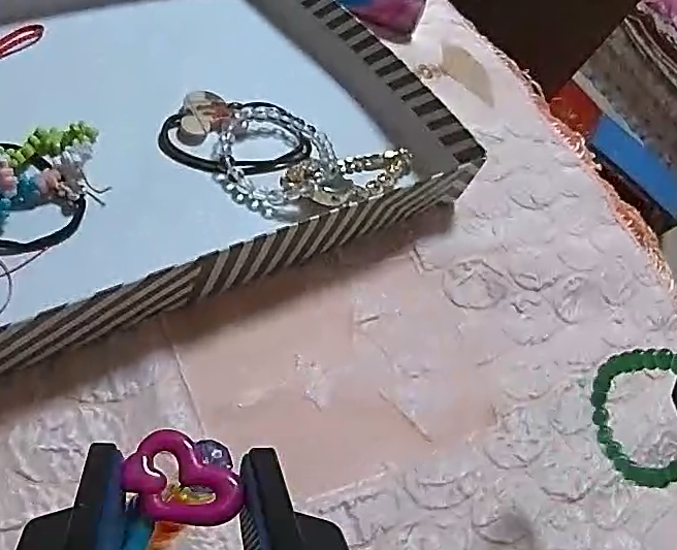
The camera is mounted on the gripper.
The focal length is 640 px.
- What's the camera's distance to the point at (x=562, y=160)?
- 17.5in from the camera.
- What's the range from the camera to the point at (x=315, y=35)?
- Around 15.6in.
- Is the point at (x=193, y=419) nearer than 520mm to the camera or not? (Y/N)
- Y
